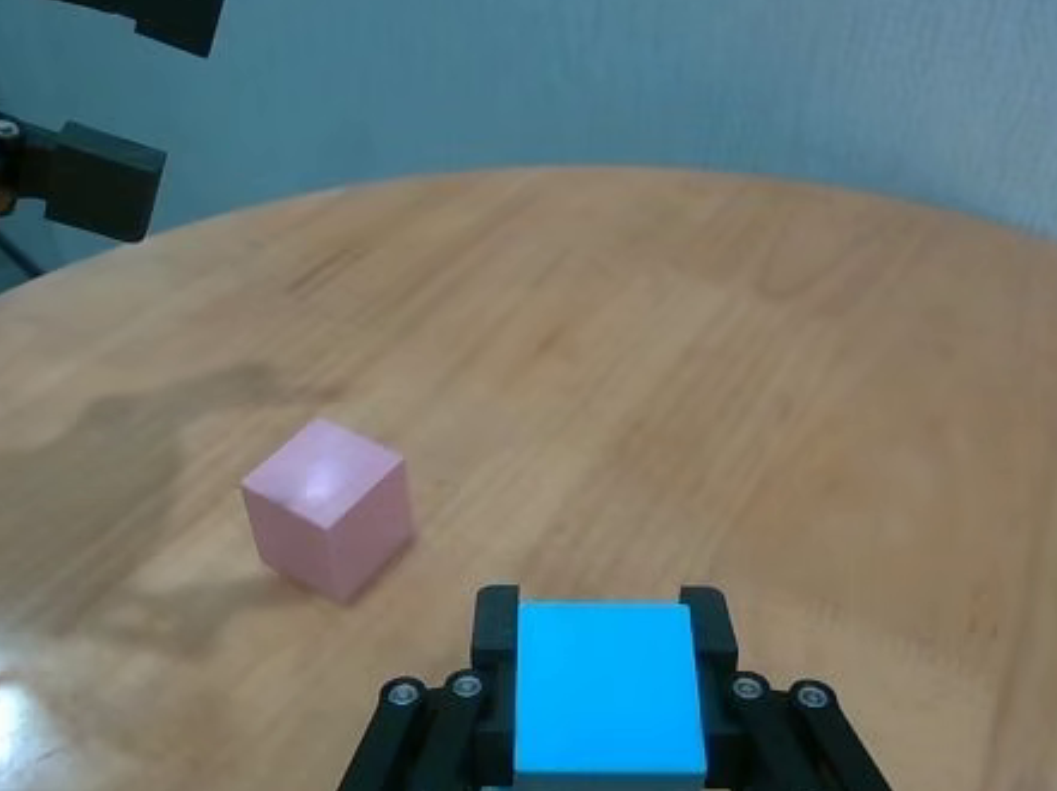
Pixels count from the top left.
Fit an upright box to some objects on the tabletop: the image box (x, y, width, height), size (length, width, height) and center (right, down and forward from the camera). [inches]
pink cube: [242, 419, 170, 183], [1.2, 1.2, 1.2], [-2.0, 1.3, 9.9] in

